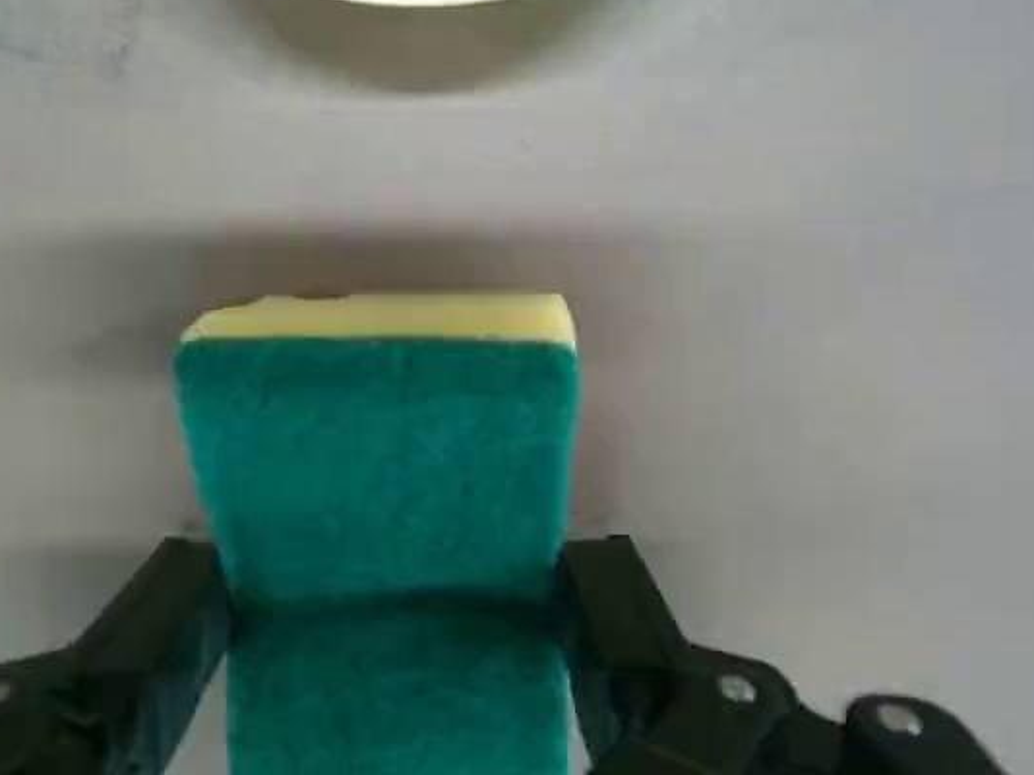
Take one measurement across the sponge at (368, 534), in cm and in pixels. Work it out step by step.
True size ~ 5.7 cm
Edges: (215, 534), (560, 534)
Size in pixels = 560 - 215 = 345 px
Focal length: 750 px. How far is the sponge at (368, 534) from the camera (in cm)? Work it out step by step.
Distance = focal length * true size / size in pixels = 750 * 5.7 / 345 = 12.4 cm
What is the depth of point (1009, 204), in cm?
15.0
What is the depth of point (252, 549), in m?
0.123
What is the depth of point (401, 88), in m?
0.144
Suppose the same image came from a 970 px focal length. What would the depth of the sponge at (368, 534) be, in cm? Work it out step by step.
Distance = focal length * true size / size in pixels = 970 * 5.7 / 345 = 16.0 cm
